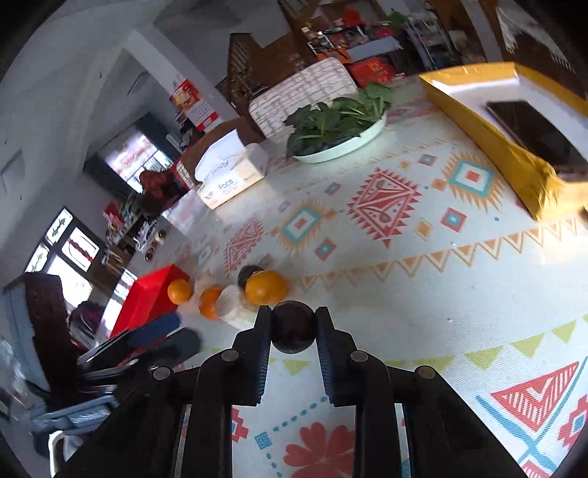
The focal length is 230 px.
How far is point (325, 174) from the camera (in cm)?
28.3
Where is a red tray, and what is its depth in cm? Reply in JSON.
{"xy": [143, 307], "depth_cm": 38.9}
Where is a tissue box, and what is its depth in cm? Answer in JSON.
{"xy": [239, 171], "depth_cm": 38.5}
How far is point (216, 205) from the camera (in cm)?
44.5
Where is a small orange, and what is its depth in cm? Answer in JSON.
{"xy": [266, 288], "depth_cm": 17.4}
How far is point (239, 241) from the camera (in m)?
0.306
